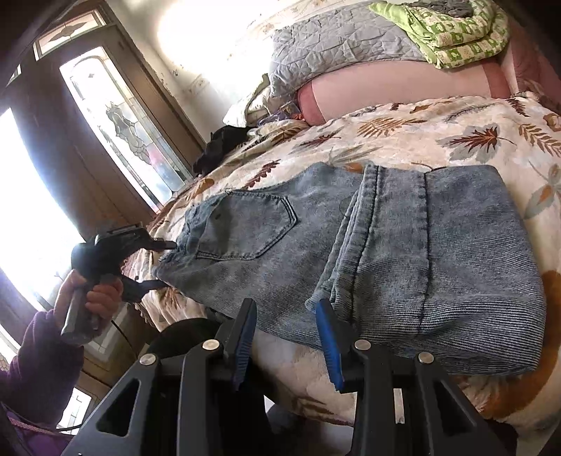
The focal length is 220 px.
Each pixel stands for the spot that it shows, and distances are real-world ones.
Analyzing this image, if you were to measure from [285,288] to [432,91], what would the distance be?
0.699 metres

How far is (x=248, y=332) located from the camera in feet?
0.315

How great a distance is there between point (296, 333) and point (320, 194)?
0.159m

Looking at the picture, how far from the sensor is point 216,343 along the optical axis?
3.04 inches

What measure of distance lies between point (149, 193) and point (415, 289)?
1329 millimetres

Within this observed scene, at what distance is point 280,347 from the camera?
0.163 meters

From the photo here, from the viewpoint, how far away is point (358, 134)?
0.406m

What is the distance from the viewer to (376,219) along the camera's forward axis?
178 mm

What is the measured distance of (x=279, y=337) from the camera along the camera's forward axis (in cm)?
16.6

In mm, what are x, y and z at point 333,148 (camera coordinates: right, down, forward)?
(99, -202, 402)

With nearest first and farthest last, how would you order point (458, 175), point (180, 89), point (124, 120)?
point (458, 175), point (124, 120), point (180, 89)

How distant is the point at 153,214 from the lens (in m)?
1.070

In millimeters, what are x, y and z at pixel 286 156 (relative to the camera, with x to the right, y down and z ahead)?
(4, -222, 497)

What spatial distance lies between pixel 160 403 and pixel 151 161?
1379 millimetres

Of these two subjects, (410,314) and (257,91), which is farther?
(257,91)

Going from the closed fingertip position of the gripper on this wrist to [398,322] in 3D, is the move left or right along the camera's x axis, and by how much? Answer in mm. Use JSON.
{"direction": "right", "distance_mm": 69}

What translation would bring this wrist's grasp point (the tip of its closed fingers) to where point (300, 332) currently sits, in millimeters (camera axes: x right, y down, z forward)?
(10, 26, 19)

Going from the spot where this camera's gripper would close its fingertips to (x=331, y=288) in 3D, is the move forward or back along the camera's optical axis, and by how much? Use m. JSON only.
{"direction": "forward", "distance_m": 0.024}

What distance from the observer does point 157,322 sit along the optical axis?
44.5cm

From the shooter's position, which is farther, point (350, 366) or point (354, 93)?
point (354, 93)

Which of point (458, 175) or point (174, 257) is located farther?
point (174, 257)

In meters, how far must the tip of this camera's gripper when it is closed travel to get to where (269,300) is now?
0.049

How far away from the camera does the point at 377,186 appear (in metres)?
0.196

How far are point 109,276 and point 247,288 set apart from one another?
0.205 meters

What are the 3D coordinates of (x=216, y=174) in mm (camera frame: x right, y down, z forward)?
(-221, -234, 645)

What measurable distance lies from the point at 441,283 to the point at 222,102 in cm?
144.0

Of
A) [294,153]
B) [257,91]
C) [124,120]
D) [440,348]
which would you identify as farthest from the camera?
[124,120]
